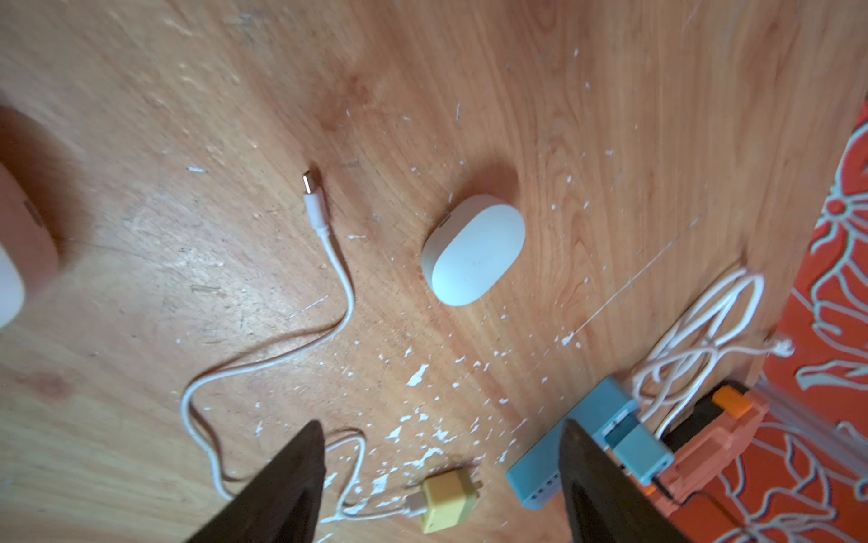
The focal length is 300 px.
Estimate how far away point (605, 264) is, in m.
0.245
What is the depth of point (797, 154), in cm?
28.9
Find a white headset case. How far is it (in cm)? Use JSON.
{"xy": [472, 252], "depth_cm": 15.3}
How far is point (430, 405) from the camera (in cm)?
23.5
